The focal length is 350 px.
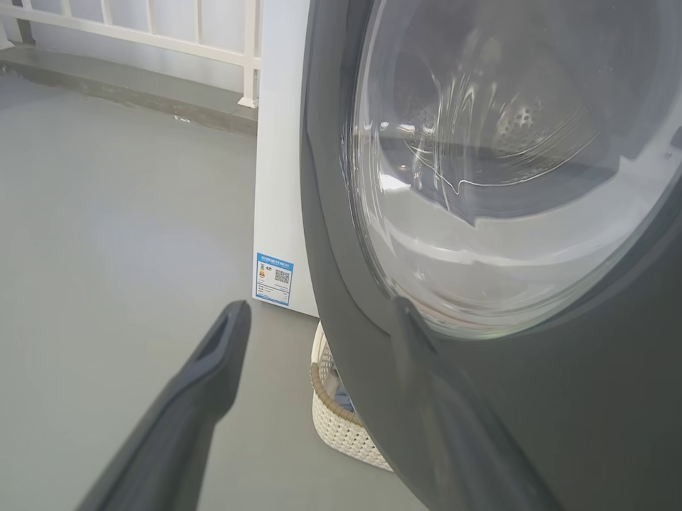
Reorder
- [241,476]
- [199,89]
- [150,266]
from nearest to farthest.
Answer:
[241,476] < [150,266] < [199,89]

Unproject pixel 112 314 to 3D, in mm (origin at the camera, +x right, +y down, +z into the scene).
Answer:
(-385, 101, 572)

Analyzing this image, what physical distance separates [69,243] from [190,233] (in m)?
0.23

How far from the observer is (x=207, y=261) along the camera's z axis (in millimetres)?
710

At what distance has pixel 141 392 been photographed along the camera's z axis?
0.49m

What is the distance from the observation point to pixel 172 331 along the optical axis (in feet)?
1.88

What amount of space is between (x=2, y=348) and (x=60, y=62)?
1.01m

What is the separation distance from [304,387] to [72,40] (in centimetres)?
129.6

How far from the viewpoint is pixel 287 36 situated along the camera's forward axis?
0.38m

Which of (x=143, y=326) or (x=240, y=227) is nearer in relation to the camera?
(x=143, y=326)

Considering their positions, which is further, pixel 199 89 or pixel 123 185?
pixel 199 89

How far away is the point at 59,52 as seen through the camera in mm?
1060

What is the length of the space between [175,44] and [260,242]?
78.1 cm

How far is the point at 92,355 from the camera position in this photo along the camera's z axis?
513 mm

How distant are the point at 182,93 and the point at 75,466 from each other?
1.04 meters

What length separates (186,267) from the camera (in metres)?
0.69

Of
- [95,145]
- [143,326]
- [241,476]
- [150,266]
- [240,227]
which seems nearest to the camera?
[241,476]

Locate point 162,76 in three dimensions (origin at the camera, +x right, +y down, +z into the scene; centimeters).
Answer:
(-58.2, -58.6, 108.8)

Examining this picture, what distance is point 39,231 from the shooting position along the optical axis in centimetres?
67.6

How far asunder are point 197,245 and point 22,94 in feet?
3.14

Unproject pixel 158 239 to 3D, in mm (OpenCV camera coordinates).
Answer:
(-391, -34, 732)

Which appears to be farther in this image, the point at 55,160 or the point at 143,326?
the point at 55,160

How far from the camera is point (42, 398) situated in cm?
45.3
